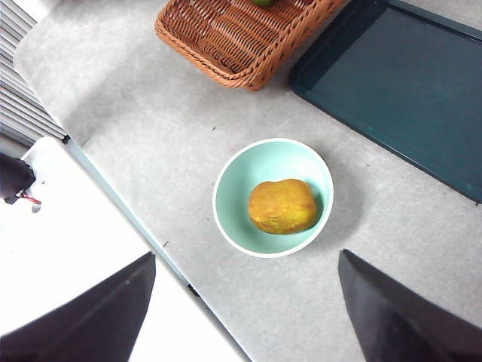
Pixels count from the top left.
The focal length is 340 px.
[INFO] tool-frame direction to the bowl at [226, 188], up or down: down
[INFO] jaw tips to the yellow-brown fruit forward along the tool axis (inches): 7.6
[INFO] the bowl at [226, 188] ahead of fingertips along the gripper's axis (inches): 8.6
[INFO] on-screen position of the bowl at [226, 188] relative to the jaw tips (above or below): above
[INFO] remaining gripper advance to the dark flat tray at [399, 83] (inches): 11.2
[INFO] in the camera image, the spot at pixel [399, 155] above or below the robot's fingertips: above
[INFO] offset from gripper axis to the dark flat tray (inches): 6.6 right, then 1.4 up
